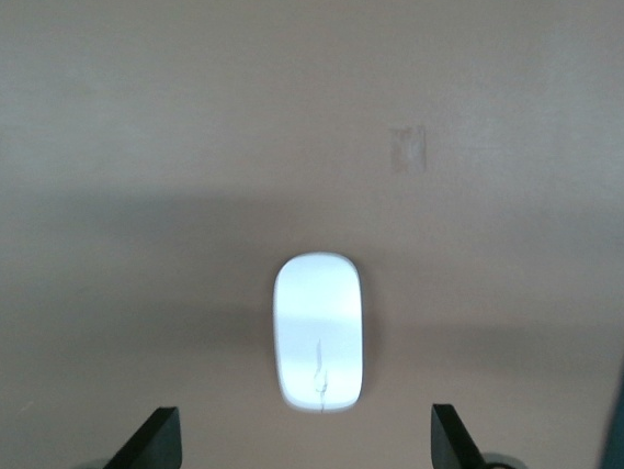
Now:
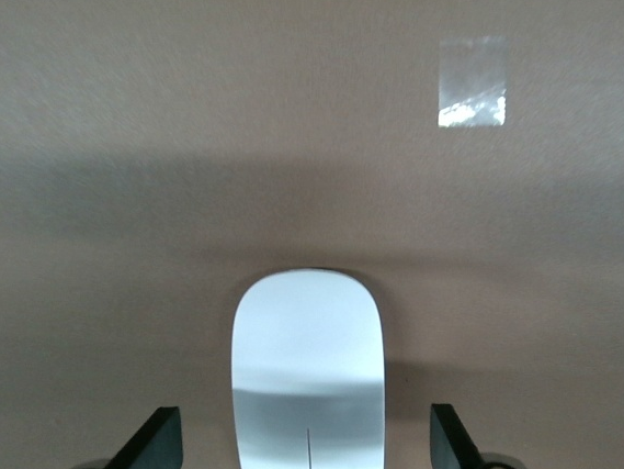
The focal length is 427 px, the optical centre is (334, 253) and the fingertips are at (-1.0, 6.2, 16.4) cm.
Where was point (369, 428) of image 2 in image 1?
[353, 349]
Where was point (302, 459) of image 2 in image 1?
[314, 363]
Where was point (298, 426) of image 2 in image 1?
[312, 344]
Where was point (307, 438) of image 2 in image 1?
[317, 351]
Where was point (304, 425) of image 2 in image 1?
[316, 343]
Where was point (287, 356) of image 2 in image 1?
[306, 303]
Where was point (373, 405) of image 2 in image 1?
[355, 331]
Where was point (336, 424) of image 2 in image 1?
[334, 345]
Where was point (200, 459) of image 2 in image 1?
[250, 370]
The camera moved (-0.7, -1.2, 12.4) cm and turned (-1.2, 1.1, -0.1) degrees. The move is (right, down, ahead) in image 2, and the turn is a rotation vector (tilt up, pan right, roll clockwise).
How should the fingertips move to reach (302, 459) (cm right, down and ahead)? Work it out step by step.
In image 1: (314, 363)
Lens distortion: small
With the camera's turn undone = (314, 363) rotated by (1.2, -1.1, 0.1) degrees = (306, 354)
Disparity in y = 354 - 459 = -105 px
Pixels from centre = 354 - 253 = 101 px
Depth = (focal length * move down - pixels from centre * move ahead) / disparity = (427 * (-1.2) - 101 * 12.4) / (-105) = (-512.4 - 1252.4) / (-105) = -1764.8 / (-105) = 16.8 cm
Right of the camera = (x - centre x) * depth / focal length = (302 - 334) * 16.8 / 427 = -1.3 cm
Down from the camera = (y - centre y) * depth / focal length = (459 - 253) * 16.8 / 427 = 8.1 cm
From the fingertips = (right, down, depth) - fingertips = (-1.3, 8.1, 16.8) - (-1.0, 6.2, 16.4) = (-0.3, 1.9, 0.4) cm
If I closed now, would that point be between the fingertips? no
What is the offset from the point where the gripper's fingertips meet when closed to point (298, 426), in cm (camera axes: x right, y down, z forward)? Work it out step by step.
In image 1: (312, 344)
Lens distortion: small
With the camera's turn undone = (312, 344) rotated by (1.2, -1.1, 0.1) degrees = (304, 335)
Disparity in y = 335 - 426 = -91 px
Pixels from centre = 335 - 253 = 82 px
Depth = (focal length * move down - pixels from centre * move ahead) / disparity = (427 * (-1.2) - 82 * 12.4) / (-91) = (-512.4 - 1016.8) / (-91) = -1529.2 / (-91) = 16.8 cm
Right of the camera = (x - centre x) * depth / focal length = (298 - 334) * 16.8 / 427 = -1.4 cm
Down from the camera = (y - centre y) * depth / focal length = (426 - 253) * 16.8 / 427 = 6.8 cm
From the fingertips = (right, down, depth) - fingertips = (-1.4, 6.8, 16.8) - (-1.0, 6.2, 16.4) = (-0.4, 0.6, 0.4) cm
If I closed now, would that point be between the fingertips? yes
